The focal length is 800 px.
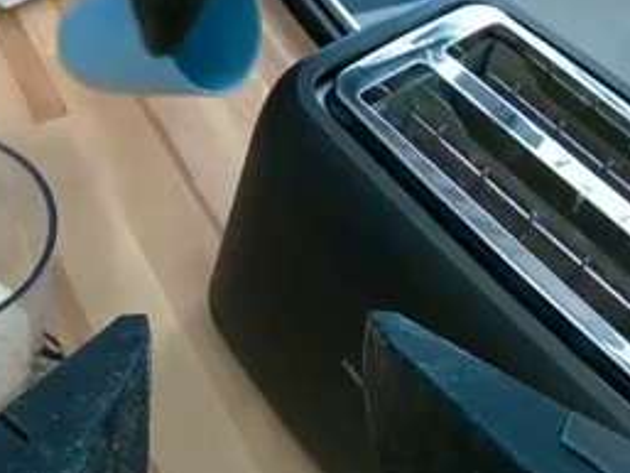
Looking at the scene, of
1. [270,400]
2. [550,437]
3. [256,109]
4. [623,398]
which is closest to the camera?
[550,437]

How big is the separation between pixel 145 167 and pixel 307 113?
22.0 centimetres

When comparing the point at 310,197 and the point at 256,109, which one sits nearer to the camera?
the point at 310,197

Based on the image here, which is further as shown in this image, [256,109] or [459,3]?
[256,109]

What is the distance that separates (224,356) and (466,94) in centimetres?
19.7

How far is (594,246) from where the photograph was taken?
270 mm

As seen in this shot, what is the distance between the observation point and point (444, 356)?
9.7 centimetres

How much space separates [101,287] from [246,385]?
0.10m

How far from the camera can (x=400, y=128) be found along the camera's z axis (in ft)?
0.93

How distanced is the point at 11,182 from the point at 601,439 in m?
0.25

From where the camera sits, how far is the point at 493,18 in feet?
1.08

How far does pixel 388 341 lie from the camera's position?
0.11 meters

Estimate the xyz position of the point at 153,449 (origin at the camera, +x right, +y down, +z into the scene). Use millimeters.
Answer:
(-80, 104, 384)

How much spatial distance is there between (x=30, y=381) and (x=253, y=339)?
0.10 metres

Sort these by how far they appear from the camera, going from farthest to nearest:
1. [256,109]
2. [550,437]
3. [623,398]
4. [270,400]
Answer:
[256,109] → [270,400] → [623,398] → [550,437]

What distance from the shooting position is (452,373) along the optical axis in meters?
0.09

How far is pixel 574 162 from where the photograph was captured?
28.8cm

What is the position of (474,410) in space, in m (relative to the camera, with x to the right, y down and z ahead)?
(0.015, 0.017, 0.083)

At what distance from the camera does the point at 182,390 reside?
0.41m

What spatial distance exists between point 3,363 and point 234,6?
0.20 metres

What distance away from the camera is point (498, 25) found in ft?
1.07

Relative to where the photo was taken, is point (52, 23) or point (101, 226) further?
point (52, 23)

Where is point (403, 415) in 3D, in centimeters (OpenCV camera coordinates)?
(1.0, 2.2, 9.9)
